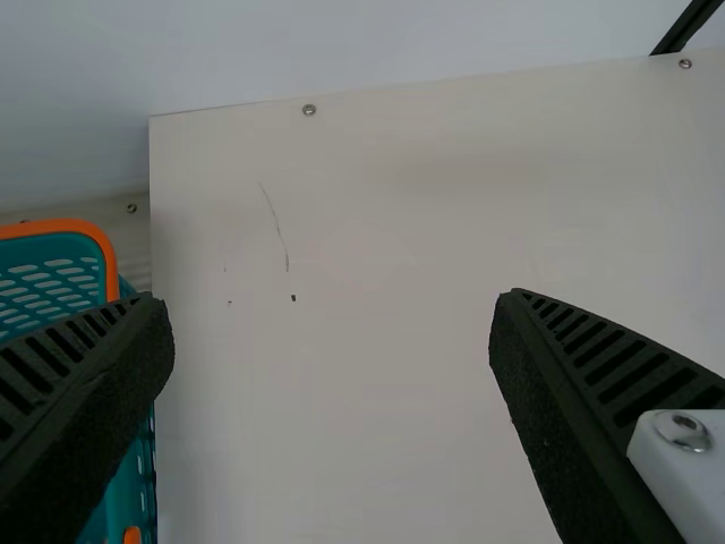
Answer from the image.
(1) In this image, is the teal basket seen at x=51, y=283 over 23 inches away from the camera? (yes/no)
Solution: No
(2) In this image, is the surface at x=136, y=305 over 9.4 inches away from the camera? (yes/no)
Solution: No
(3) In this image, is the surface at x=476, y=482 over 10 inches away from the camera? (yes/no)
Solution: Yes
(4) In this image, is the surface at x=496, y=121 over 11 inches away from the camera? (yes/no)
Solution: Yes
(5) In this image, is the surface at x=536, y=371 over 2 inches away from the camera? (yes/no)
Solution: Yes
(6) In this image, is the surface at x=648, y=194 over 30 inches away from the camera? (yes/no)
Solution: No
